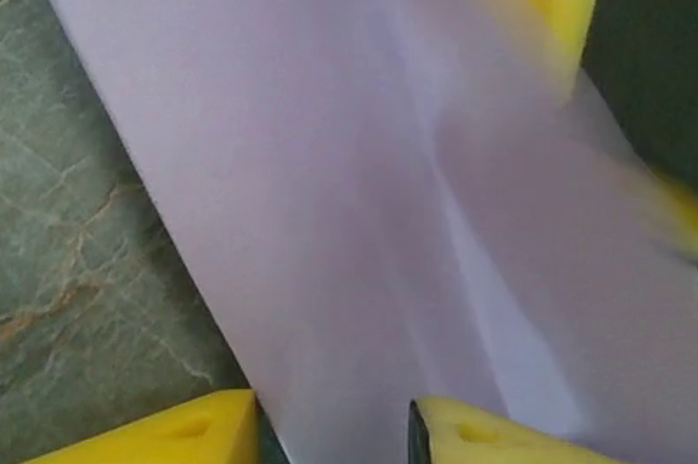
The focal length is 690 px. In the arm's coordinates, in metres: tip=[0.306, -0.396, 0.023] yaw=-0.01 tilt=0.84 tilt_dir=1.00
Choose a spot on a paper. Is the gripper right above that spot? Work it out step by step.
Paper: pixel (393, 222)
Where the gripper would land: (317, 430)
Error right in the picture ≈ 0.013 m
Error up in the picture ≈ 0.031 m
Picture right, in the arm's axes = (cos(yaw), sin(yaw)) = (cos(-0.01), sin(-0.01)) = (1.000, -0.010)
Picture up, in the arm's axes = (-sin(yaw), cos(yaw)) = (0.010, 1.000)
Move = error right × picture right + error up × picture up = 0.013 × (1.000, -0.010) + 0.031 × (0.010, 1.000) = (0.013, 0.031) m
New position = tip + move = (0.306, -0.396) + (0.013, 0.031) = (0.319, -0.365) m
Length of the move = √(0.013² + 0.031²) = 0.034 m
Lined up (within 0.02 m)? 0.034 ≥ 0.02, so no
